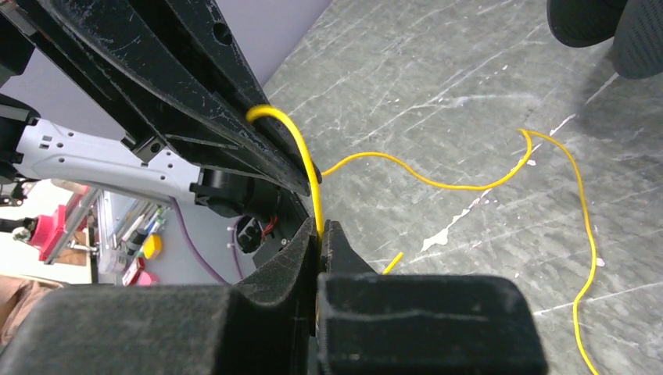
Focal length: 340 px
Prompt: What depth would a depth sensor at the camera report for the spot at pixel (199, 211)? No need to be exact.
Response: 72 centimeters.

Prompt: what depth is the spot at pixel (302, 262) at
No need to be exact.
Response: 9 centimeters.

Prompt: If I drew a straight line from the spot at pixel (329, 57) to the spot at pixel (637, 229), how long would it be? No need to be exact.
Response: 51 centimeters.

Prompt: Can you estimate how far the spot at pixel (198, 271) is from the spot at pixel (302, 262)? No need to be exact.
Response: 63 centimeters.

Prompt: Answer this for the image: the spot at pixel (329, 57) closer to the camera than the spot at pixel (637, 229)? Yes or no?
Response: No.

Prompt: How far is the spot at pixel (198, 271) from where the picture was taken? No need to be exact.
Response: 65 centimeters.

